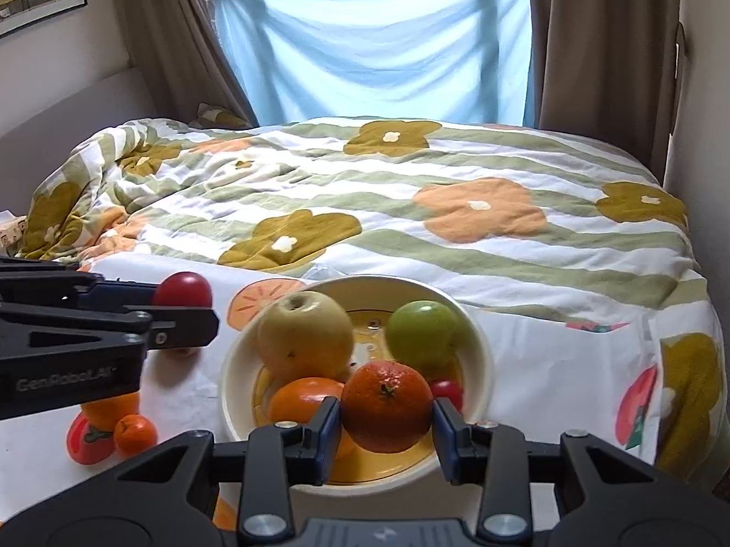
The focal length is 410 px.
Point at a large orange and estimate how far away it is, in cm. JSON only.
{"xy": [385, 399], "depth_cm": 12.9}
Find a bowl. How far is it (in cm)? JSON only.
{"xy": [370, 298], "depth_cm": 35.9}
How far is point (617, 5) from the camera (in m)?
0.838
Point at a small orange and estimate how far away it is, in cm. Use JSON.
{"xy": [135, 434], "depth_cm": 26.3}
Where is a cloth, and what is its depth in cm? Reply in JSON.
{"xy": [437, 45], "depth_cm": 128.0}
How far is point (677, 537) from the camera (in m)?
0.045
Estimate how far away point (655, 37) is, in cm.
84.1
